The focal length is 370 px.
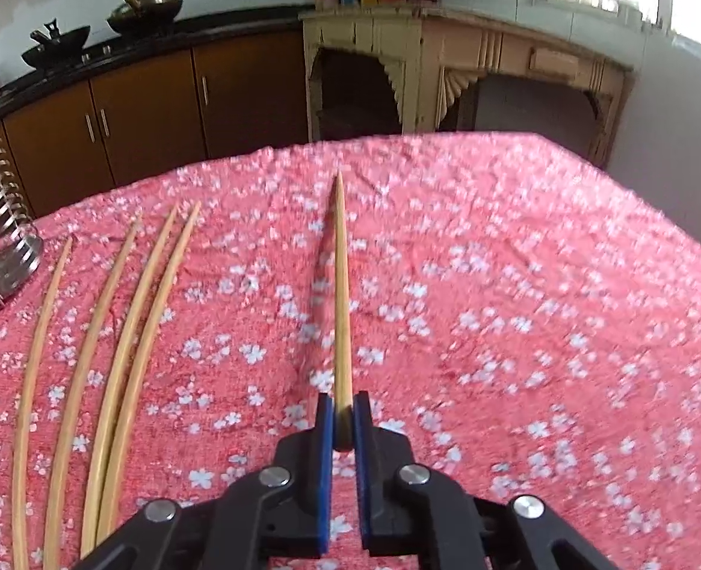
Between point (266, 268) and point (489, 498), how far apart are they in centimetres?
16.7

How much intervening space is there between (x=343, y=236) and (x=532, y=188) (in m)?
0.221

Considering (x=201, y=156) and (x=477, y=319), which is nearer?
(x=477, y=319)

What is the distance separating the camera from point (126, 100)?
95.9 centimetres

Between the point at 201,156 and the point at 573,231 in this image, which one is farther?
the point at 201,156

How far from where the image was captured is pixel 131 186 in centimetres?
30.5

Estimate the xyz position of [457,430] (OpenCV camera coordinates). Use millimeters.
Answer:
(43, 58, 136)

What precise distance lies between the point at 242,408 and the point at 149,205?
218 millimetres

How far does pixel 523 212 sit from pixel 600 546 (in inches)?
9.97

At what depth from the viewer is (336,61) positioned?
3.660 ft

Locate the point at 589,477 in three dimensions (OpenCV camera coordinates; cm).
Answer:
(10.1, 7.8, 11.6)

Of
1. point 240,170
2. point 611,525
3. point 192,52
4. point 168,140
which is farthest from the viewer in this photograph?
point 168,140

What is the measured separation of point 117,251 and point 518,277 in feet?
0.891

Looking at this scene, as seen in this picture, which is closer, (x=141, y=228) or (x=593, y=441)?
(x=593, y=441)

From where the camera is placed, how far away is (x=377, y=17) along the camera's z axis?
2.019ft

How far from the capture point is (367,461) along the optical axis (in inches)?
3.20

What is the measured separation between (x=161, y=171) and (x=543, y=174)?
1.256 meters

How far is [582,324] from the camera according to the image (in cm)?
18.3

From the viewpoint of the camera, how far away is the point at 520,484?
0.117 m

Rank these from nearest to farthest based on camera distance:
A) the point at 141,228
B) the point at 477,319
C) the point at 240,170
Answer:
the point at 477,319 < the point at 141,228 < the point at 240,170

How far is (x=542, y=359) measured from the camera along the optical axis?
16.4 centimetres

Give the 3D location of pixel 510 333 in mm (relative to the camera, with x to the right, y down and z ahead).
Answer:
(82, 24, 177)

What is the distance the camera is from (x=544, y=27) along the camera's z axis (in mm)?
948
